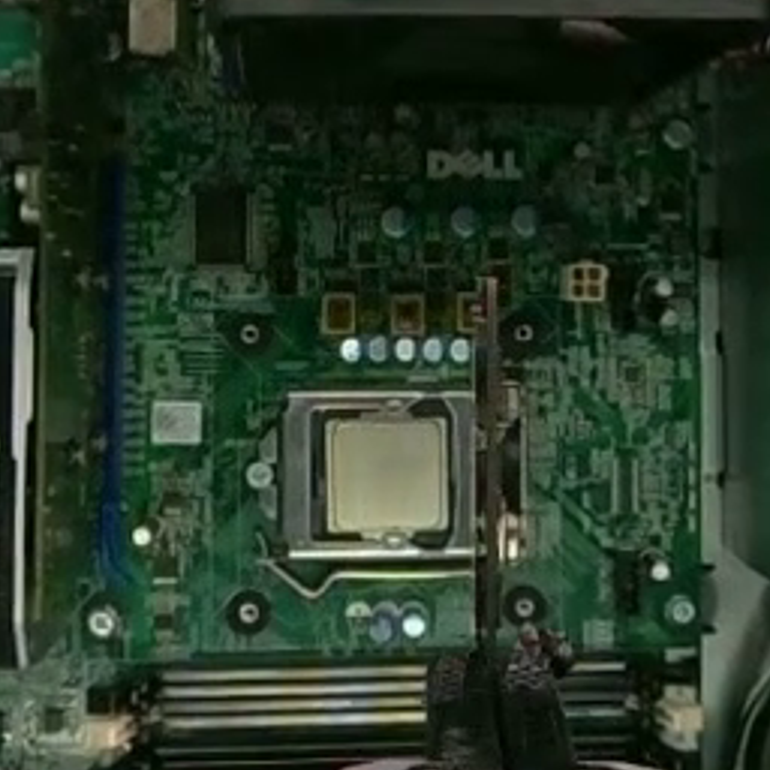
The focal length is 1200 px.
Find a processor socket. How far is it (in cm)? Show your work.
Position in the image: (377, 461)
Opposite edges: (377, 392), (377, 560)
Apparent size = 560 − 392 = 168 px
Real size ≈ 4.5 cm
Distance from the camera = focal length × real size / apparent size = 1200 × 4.5 / 168 = 32.1 cm
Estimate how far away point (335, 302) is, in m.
0.323
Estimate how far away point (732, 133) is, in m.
0.333
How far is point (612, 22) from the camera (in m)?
0.195
